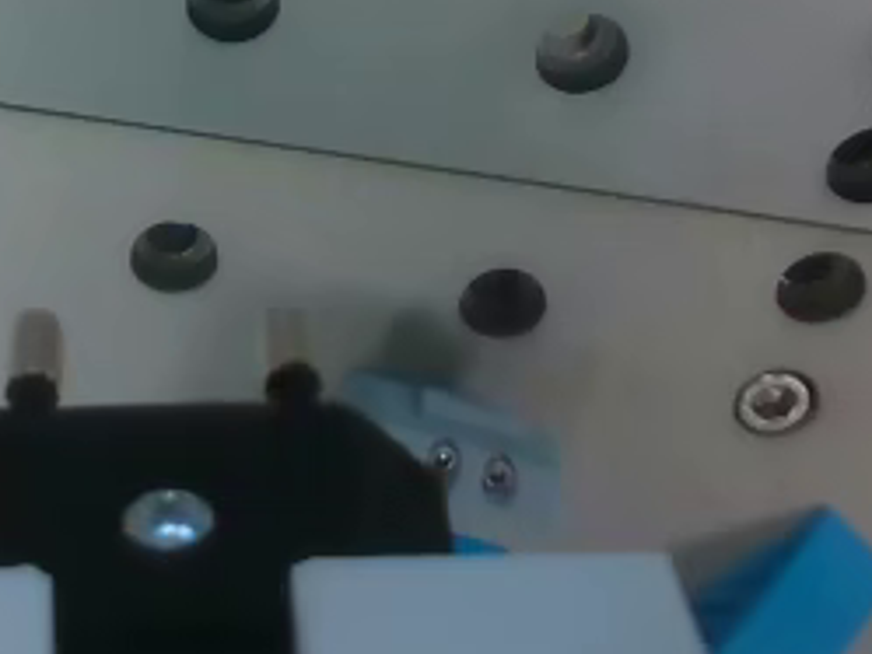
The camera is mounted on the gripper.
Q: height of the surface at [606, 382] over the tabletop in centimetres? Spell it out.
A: zero centimetres
